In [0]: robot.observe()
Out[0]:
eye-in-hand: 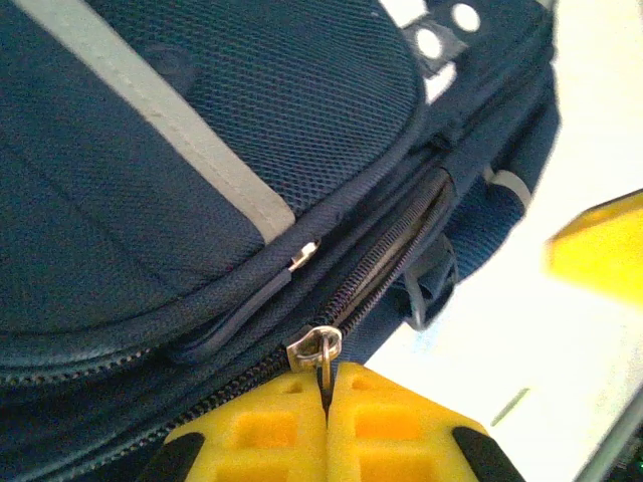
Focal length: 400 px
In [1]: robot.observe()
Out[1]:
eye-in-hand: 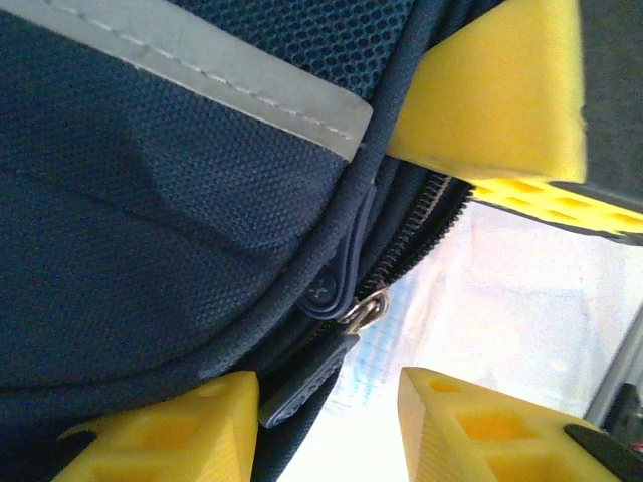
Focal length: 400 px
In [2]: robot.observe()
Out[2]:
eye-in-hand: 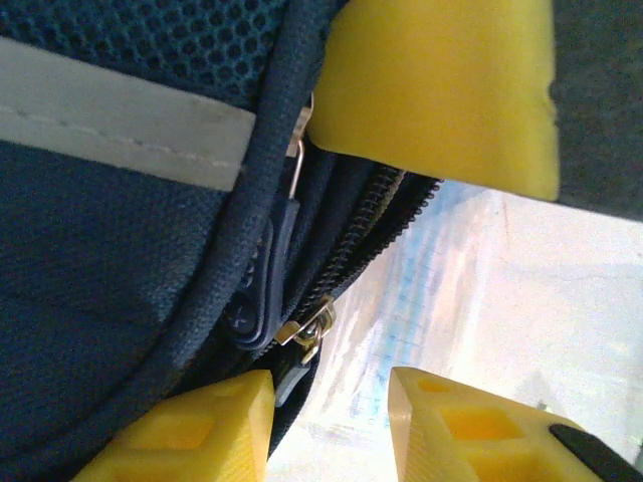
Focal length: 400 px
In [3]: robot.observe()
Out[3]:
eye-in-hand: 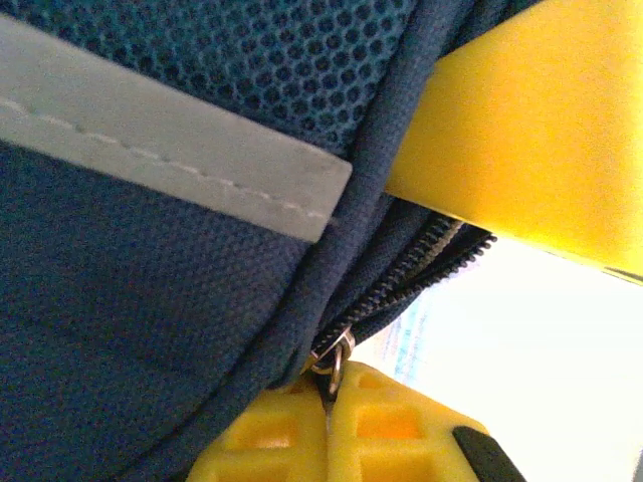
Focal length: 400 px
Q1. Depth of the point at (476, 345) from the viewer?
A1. 233 mm.

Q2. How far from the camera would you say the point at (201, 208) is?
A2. 51 mm.

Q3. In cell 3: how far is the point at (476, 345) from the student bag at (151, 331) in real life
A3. 218 mm.

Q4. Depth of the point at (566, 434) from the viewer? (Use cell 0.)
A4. 355 mm.

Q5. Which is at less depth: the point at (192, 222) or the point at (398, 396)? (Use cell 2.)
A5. The point at (192, 222).

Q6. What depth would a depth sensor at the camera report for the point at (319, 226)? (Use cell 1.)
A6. 72 mm.

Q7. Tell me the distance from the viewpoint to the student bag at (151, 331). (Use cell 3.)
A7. 55 mm.

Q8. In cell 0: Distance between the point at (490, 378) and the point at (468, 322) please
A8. 52 mm.

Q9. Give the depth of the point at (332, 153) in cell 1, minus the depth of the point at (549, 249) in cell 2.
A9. -198 mm.

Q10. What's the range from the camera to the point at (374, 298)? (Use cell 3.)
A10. 68 mm.

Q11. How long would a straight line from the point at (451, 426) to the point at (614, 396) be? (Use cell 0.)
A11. 454 mm.

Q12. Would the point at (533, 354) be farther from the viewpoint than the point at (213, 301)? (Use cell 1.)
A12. Yes.

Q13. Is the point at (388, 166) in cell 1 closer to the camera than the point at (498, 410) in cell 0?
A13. Yes.

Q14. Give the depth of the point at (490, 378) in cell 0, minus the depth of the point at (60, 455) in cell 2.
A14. 250 mm.

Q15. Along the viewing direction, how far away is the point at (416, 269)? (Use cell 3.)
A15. 67 mm.

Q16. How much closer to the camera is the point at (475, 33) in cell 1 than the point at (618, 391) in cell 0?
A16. 331 mm.

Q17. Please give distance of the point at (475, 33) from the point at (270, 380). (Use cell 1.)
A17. 83 mm.

